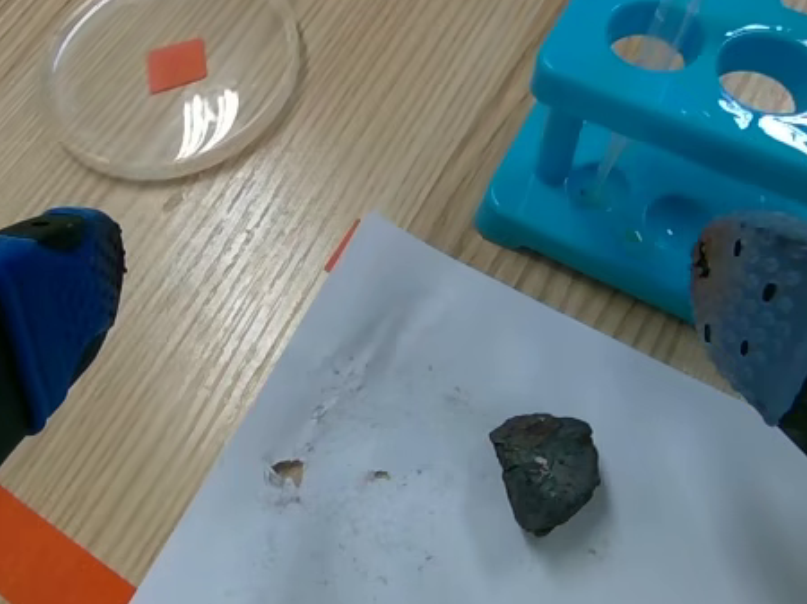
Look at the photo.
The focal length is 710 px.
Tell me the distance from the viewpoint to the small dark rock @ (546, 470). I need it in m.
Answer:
0.158 m
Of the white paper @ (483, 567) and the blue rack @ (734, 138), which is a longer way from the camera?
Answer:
the white paper
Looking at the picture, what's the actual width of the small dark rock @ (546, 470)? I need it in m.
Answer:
0.022 m
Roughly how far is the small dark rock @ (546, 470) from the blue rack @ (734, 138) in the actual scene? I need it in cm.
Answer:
8.1 cm
